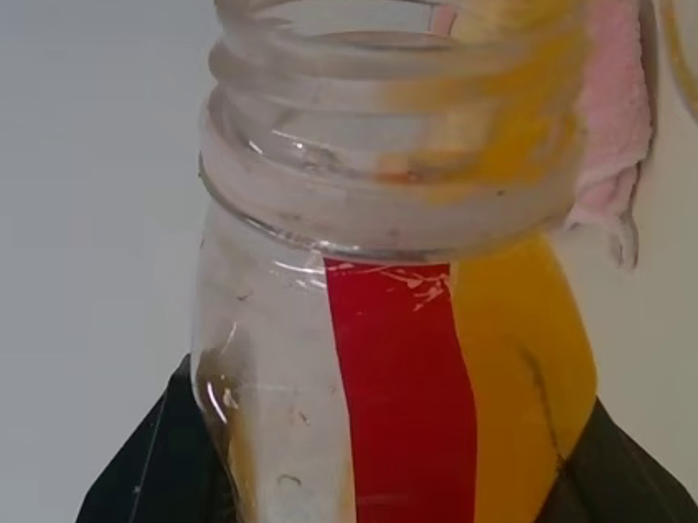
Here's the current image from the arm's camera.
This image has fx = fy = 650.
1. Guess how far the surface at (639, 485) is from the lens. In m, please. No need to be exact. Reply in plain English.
About 0.06m.
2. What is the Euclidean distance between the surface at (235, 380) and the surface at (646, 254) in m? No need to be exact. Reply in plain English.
About 0.35m.
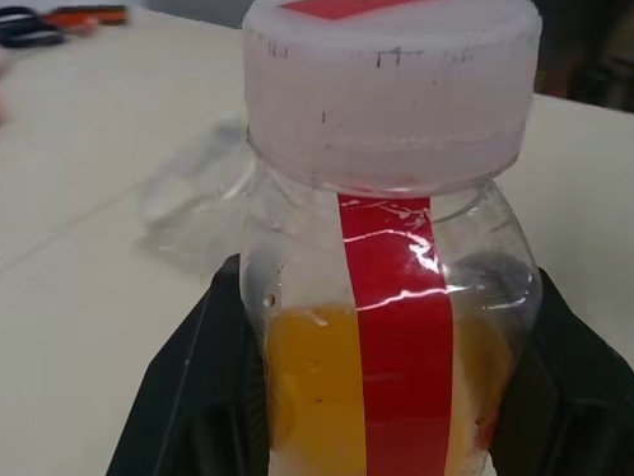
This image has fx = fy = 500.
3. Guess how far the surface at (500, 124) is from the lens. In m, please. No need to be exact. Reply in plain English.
About 0.06m.
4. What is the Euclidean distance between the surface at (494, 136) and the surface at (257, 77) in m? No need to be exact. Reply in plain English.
About 0.03m.
